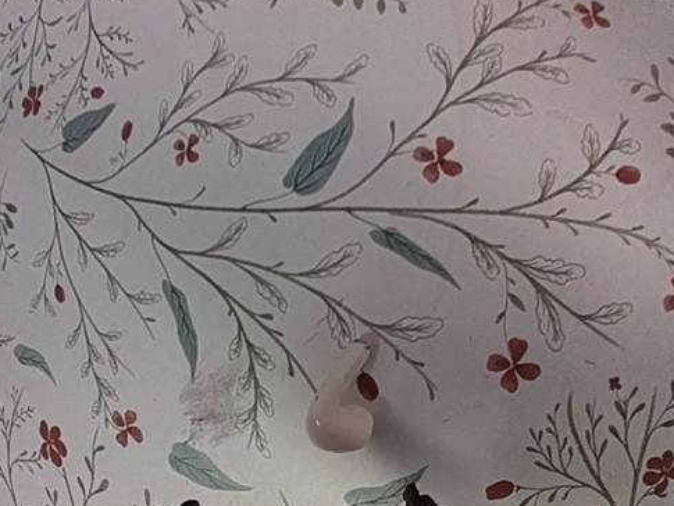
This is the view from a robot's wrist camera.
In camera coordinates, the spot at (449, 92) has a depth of 139mm.
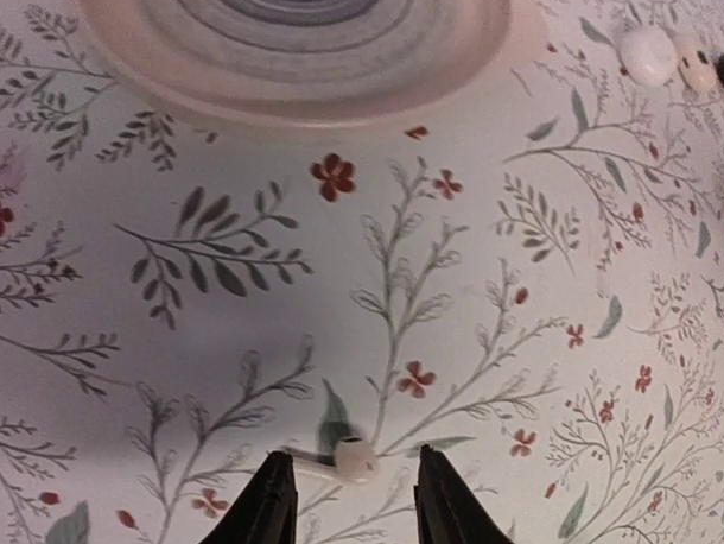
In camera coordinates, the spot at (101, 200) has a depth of 117mm.
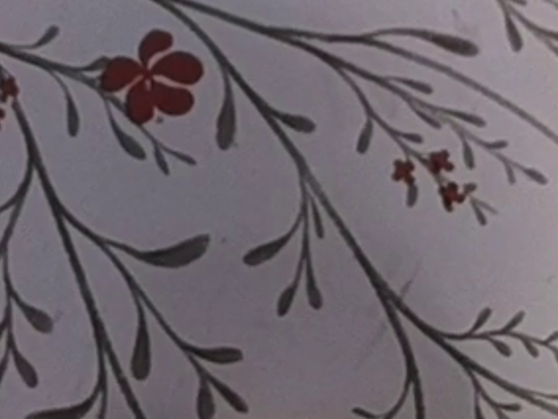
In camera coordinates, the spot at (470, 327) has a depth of 106mm.
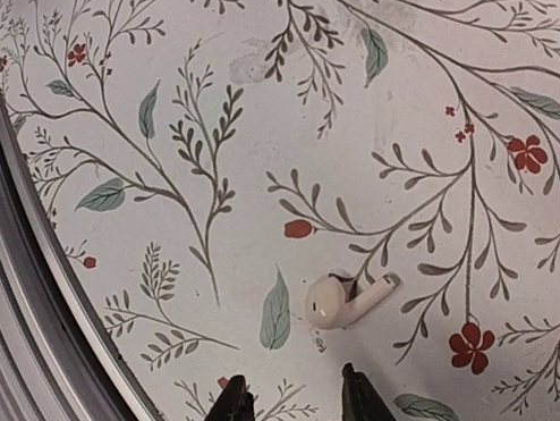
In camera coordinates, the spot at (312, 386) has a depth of 135mm.
